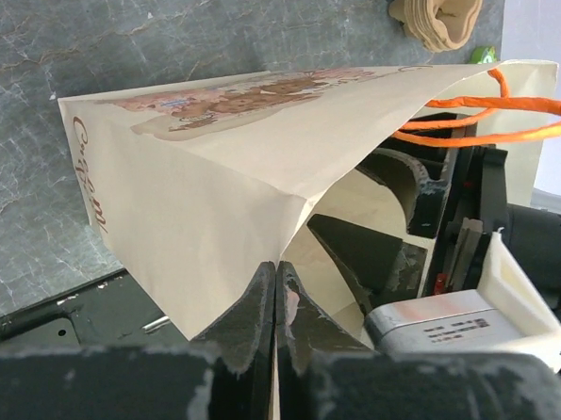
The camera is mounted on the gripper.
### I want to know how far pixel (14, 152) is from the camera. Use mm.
310 millimeters

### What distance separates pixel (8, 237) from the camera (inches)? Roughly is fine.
13 inches

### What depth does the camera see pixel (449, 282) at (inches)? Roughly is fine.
6 inches

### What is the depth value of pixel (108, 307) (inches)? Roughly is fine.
15 inches

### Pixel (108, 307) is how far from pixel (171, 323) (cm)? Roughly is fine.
7 centimeters

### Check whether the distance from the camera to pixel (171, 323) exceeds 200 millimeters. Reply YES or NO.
YES

